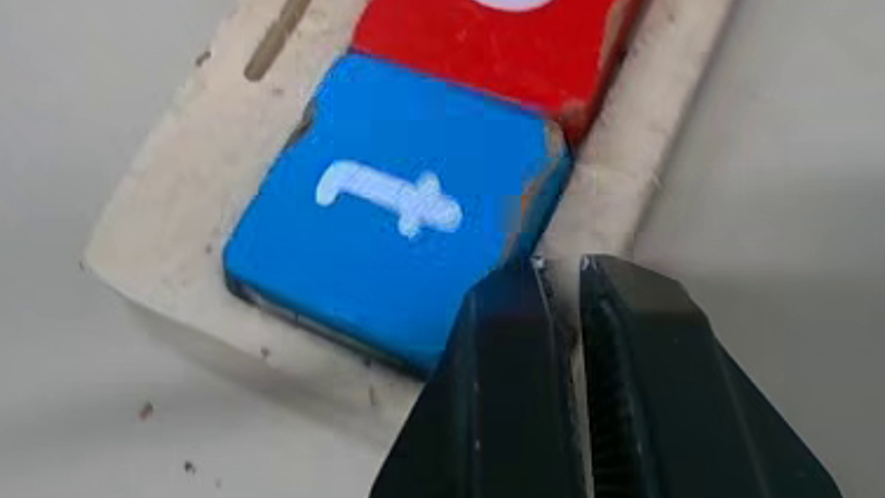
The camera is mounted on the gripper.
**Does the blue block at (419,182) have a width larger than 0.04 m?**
no

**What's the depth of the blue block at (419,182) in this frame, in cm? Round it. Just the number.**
11

